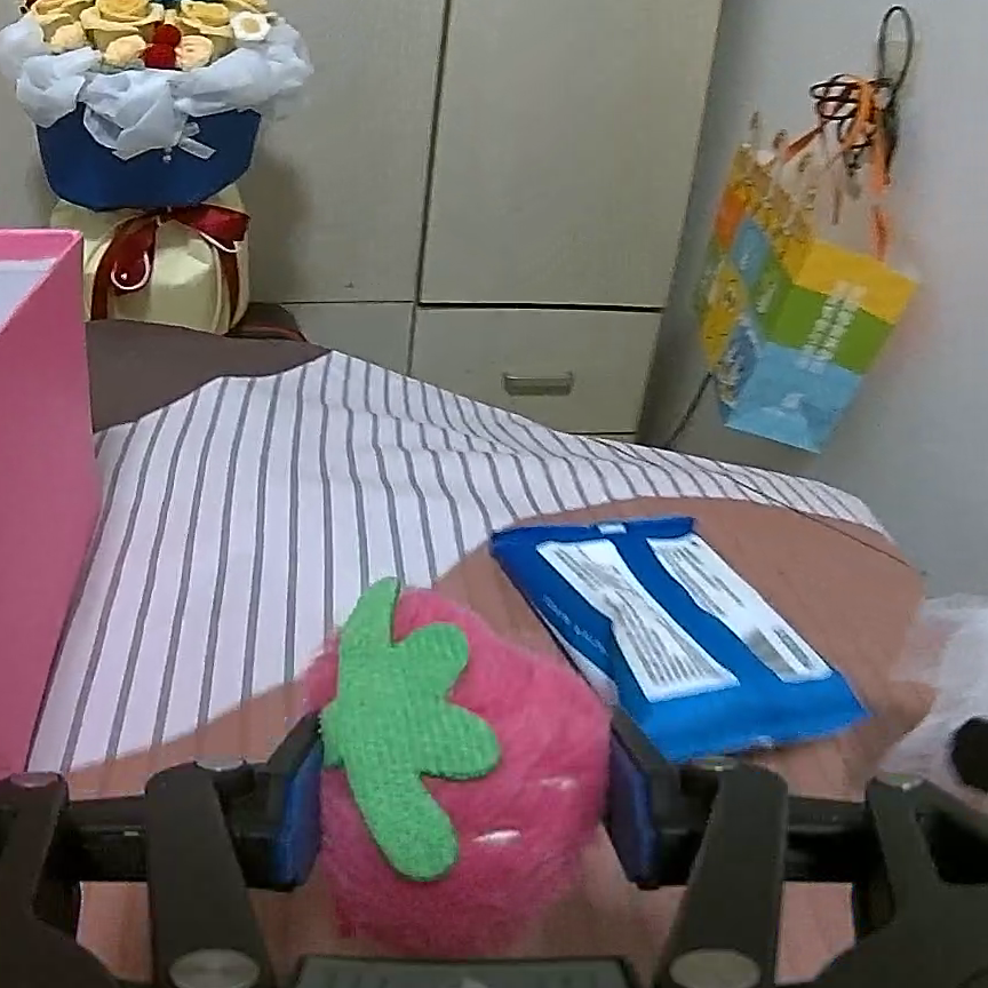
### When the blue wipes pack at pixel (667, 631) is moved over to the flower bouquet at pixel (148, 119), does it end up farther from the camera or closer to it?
farther

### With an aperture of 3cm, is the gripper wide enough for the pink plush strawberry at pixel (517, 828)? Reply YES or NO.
NO

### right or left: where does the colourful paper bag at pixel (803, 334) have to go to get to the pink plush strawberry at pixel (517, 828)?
left

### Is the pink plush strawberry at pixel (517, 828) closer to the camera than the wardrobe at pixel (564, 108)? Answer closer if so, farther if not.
closer

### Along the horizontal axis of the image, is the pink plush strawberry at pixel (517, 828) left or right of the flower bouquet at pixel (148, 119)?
right

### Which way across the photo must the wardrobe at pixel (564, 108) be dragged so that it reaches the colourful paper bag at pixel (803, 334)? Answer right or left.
right

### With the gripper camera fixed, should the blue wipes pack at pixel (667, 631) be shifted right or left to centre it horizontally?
left

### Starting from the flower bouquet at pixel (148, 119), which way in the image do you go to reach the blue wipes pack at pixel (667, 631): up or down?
down

